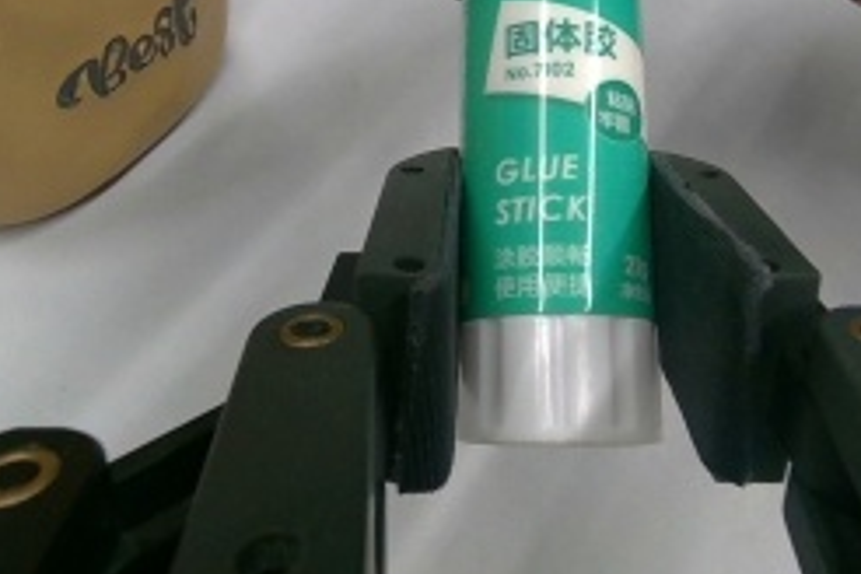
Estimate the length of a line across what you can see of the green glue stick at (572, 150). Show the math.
Real size ≈ 2.1 cm
Edges: (463, 150), (645, 150)
Size in pixels = 645 − 463 = 182 px
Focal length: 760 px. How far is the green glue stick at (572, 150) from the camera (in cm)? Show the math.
Distance from the camera = focal length × real size ÷ size in pixels = 760 × 2.1 ÷ 182 = 8.8 cm
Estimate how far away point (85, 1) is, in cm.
12.1
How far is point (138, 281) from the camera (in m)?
0.149
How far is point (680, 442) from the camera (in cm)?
15.6
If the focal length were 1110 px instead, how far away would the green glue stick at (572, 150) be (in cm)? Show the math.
Distance from the camera = focal length × real size ÷ size in pixels = 1110 × 2.1 ÷ 182 = 12.8 cm
